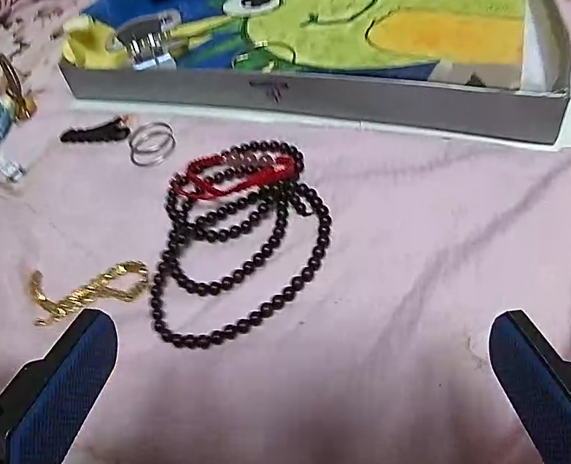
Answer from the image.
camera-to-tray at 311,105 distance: 9.7 in
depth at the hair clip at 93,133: 11.0 in
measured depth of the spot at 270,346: 6.9 in
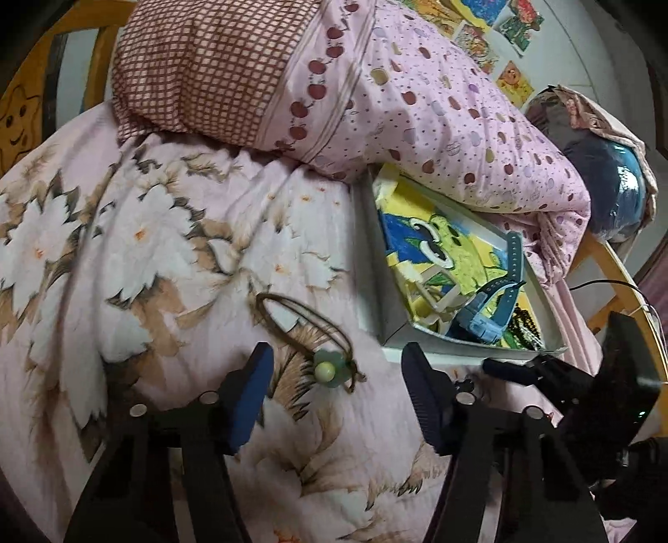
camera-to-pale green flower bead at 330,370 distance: 5.5 in
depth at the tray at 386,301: 7.6 in
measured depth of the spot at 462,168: 10.7 in
